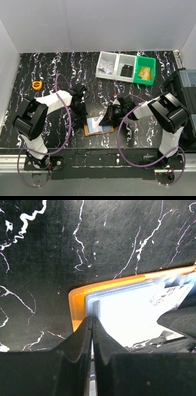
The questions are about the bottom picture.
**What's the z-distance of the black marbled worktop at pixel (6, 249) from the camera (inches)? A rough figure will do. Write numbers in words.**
three inches

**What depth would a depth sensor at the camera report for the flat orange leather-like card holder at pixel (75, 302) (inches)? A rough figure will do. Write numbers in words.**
five inches

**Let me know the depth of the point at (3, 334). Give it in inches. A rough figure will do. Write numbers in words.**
five inches

